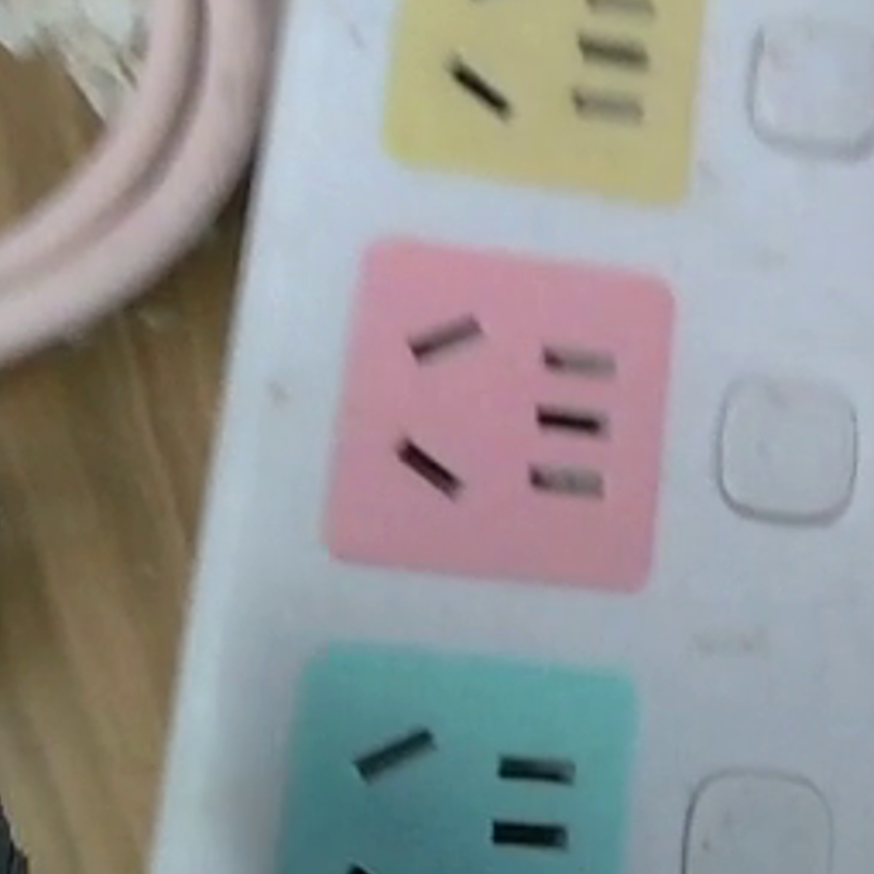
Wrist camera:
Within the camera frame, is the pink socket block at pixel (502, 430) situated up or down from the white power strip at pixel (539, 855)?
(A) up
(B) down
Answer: (A) up
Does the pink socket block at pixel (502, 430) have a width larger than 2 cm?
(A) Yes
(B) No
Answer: (A) Yes
